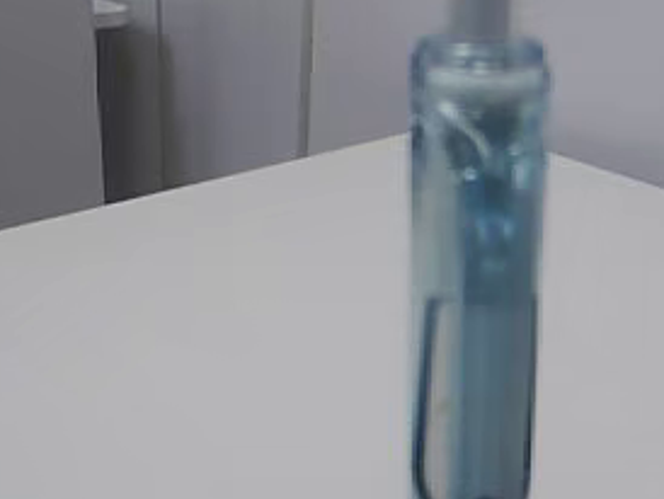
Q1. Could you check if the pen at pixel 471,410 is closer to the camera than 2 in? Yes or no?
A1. No

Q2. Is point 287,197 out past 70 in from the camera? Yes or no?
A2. No

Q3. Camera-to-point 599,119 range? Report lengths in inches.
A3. About 40.0 in

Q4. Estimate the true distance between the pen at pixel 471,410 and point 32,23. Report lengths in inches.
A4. About 51.6 in

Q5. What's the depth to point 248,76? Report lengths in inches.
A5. About 55.0 in

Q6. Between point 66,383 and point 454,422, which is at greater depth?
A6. Point 66,383

